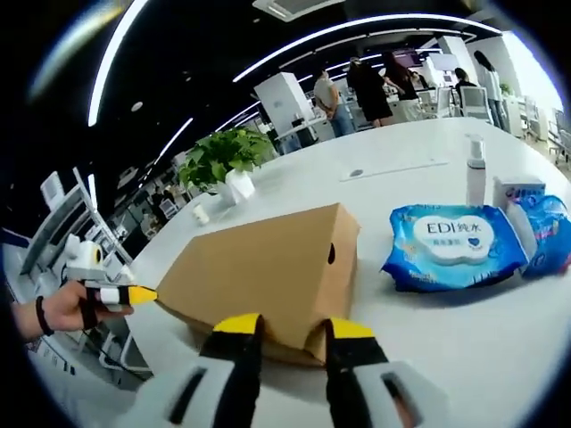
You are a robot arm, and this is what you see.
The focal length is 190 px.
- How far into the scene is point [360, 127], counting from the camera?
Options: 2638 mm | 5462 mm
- 2638 mm
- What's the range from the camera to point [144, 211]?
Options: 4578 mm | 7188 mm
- 4578 mm
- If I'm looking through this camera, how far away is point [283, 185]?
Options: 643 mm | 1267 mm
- 643 mm
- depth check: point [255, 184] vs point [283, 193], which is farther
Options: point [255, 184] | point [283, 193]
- point [255, 184]
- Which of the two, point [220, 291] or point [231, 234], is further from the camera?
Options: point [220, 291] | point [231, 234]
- point [231, 234]
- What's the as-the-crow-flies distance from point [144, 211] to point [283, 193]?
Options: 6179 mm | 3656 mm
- 6179 mm
